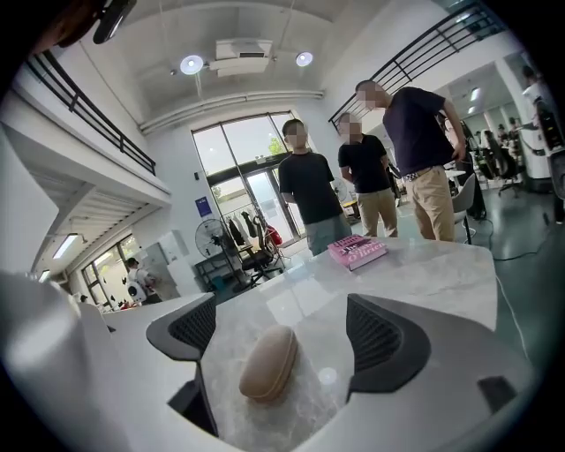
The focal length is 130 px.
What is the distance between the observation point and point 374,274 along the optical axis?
0.340 metres

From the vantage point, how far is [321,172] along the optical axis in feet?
3.337

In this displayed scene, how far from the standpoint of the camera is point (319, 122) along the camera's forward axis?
4003 millimetres

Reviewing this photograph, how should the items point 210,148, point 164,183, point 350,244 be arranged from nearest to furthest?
1. point 350,244
2. point 164,183
3. point 210,148

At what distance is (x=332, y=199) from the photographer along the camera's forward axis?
1016mm

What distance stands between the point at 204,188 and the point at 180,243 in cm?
139.0

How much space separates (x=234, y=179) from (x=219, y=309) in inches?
137.41

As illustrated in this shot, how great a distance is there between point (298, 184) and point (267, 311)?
0.910m

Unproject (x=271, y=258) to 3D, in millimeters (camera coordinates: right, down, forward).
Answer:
(-156, 479, 2142)

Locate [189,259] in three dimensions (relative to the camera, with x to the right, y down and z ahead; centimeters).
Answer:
(-202.3, 68.6, 257.3)

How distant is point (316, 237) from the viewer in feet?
3.360

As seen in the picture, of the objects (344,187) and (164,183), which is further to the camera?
(344,187)

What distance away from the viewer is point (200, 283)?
8.223 ft

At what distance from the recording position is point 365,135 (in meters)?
1.040

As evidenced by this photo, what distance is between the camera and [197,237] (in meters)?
2.775

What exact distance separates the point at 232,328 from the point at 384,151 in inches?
69.01

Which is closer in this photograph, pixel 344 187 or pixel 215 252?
pixel 215 252

